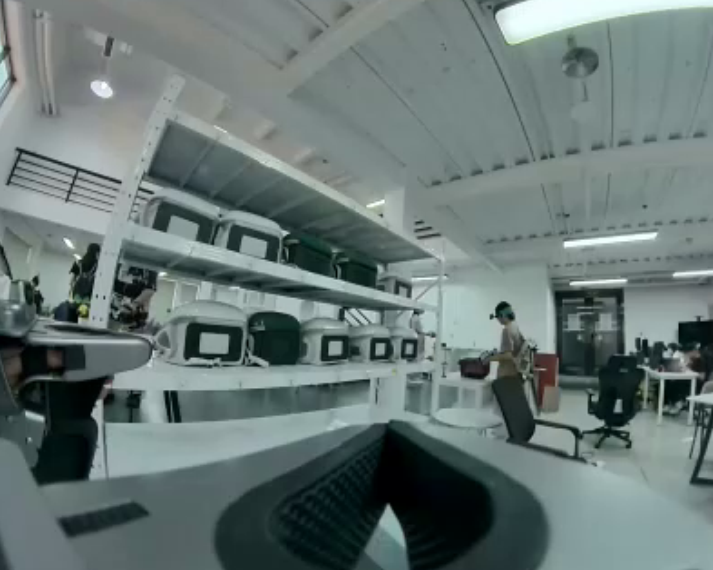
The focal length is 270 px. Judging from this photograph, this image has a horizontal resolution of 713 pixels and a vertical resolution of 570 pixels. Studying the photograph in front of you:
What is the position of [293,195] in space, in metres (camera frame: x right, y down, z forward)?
(-0.317, -0.441, 1.308)

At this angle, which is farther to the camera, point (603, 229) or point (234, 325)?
point (603, 229)

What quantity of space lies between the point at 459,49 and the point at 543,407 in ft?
16.746

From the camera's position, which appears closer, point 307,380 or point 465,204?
point 307,380

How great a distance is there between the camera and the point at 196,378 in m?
0.797

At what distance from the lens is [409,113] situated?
1891 millimetres

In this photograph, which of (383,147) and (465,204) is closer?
(383,147)

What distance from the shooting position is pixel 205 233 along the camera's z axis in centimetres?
104.7

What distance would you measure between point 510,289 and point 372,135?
4.079m

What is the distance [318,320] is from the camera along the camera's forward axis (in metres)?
1.443

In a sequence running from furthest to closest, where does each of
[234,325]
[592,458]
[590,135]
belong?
[592,458], [590,135], [234,325]

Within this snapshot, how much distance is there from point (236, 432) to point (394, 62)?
236.0cm

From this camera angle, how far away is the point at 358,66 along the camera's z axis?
1.518 m

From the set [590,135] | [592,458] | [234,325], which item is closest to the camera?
[234,325]

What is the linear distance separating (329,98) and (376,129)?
488 millimetres

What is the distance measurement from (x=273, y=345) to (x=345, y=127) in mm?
1797

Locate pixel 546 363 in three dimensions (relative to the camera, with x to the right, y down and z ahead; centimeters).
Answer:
(336.0, 142.1, 407.1)

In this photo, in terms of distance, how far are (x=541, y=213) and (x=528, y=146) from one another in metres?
1.459

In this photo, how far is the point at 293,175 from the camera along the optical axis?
1.109 m

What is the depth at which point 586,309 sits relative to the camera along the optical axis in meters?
4.479

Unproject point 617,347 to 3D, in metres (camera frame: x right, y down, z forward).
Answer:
(5.166, 1.266, 3.967)

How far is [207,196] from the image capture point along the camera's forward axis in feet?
4.542

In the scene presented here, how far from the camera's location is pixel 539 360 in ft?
13.702
